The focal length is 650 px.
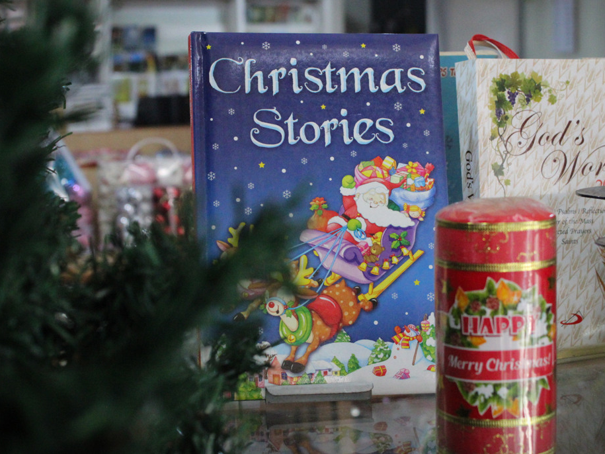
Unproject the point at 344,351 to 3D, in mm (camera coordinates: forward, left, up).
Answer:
(685, -45, -131)

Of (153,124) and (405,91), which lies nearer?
(405,91)

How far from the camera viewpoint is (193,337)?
251 millimetres

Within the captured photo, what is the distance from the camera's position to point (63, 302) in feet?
1.08

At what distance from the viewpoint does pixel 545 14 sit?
6223 mm

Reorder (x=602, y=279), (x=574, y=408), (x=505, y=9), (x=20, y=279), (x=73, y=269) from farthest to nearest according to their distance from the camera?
(x=505, y=9) → (x=602, y=279) → (x=574, y=408) → (x=73, y=269) → (x=20, y=279)

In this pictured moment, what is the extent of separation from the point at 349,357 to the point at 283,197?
0.60ft

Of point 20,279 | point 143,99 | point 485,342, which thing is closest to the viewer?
point 20,279

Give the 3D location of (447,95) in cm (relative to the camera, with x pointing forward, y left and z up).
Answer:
(83, -19, 17)

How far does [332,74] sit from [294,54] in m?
0.05

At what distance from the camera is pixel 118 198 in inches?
88.7

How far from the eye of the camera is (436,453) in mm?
561

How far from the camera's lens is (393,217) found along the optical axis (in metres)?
0.71

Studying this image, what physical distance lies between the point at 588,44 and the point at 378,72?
653 centimetres

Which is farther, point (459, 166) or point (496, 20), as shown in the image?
point (496, 20)

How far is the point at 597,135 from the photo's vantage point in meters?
0.79

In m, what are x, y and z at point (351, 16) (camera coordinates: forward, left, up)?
(4.79, -0.36, 1.55)

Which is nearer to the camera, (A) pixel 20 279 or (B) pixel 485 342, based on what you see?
(A) pixel 20 279

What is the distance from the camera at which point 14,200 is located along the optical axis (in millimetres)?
246

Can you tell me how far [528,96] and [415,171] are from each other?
0.59 feet

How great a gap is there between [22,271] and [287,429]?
39cm

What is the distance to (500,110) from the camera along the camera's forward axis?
751 mm

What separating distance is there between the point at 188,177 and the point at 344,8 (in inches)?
101
